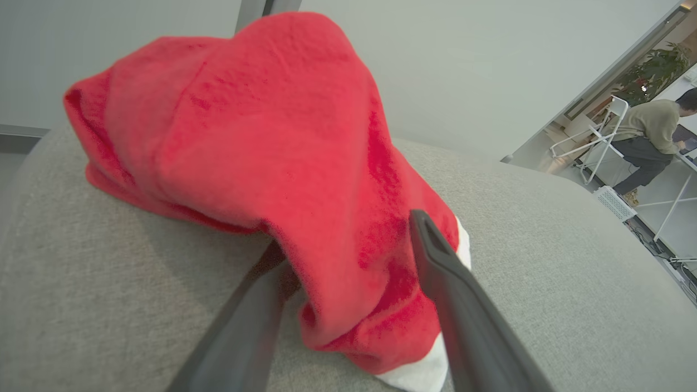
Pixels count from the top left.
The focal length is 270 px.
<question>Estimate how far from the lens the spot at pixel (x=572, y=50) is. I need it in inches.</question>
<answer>27 in.</answer>
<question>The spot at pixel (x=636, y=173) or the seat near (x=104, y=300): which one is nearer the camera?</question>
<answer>The seat near (x=104, y=300).</answer>
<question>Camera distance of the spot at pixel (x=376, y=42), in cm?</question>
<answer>50 cm.</answer>
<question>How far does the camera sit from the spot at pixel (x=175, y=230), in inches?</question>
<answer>5 in.</answer>
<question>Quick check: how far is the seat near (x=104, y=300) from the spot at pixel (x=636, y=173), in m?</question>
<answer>3.64 m.</answer>
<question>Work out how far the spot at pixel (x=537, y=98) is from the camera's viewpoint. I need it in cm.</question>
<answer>81 cm.</answer>
